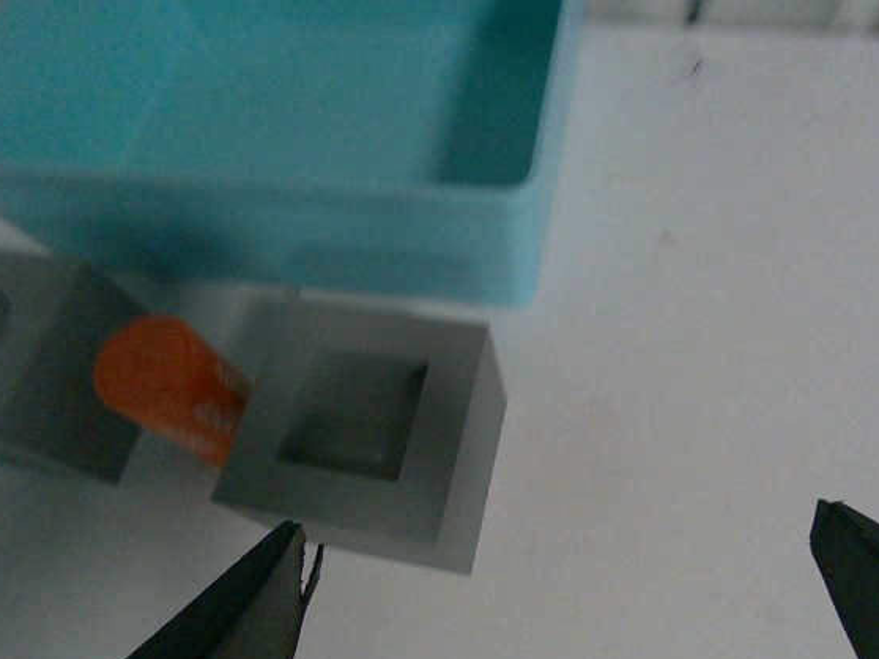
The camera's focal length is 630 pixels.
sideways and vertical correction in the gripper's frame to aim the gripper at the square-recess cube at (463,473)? 1.6 cm to the left, 8.2 cm down
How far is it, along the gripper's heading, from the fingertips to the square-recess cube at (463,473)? 11.8 cm
